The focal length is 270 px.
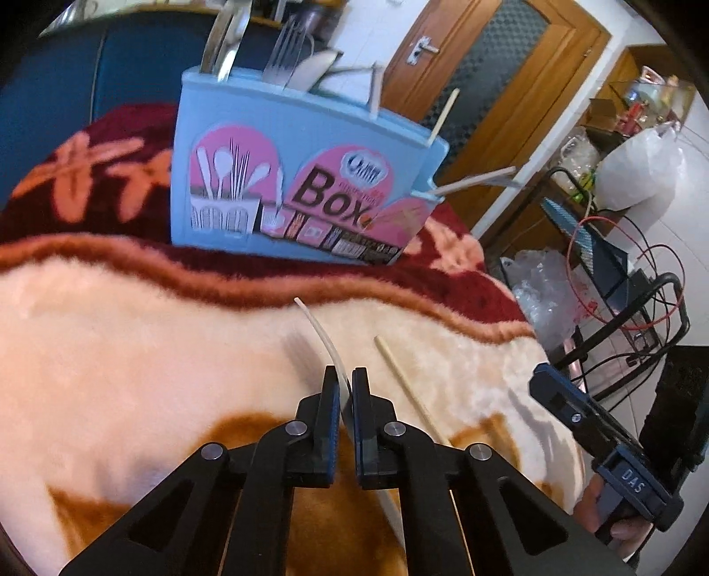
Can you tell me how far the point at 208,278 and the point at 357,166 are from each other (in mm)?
108

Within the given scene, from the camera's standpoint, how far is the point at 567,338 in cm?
39.6

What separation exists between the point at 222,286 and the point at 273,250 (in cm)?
4.5

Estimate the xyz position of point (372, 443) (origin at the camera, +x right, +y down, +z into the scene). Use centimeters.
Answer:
(0.7, 4.0, 7.1)

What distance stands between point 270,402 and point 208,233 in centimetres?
10.9

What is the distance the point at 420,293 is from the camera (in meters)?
0.22

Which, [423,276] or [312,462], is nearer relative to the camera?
[312,462]

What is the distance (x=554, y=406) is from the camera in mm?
120

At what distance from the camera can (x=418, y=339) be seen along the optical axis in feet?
0.62

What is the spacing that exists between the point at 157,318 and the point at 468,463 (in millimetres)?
147

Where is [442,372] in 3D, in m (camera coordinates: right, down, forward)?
(0.065, 0.049, 0.179)

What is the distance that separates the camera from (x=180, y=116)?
0.09m

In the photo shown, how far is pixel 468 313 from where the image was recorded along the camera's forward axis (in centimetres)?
23.8

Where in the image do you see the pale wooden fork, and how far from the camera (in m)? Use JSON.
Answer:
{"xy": [326, 343], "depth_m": 0.142}

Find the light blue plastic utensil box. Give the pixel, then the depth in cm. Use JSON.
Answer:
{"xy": [306, 177], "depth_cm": 14.0}

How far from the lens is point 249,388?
0.12 meters

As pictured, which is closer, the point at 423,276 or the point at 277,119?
the point at 277,119

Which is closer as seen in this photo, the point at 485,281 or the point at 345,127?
the point at 345,127

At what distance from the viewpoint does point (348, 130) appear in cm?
12.1
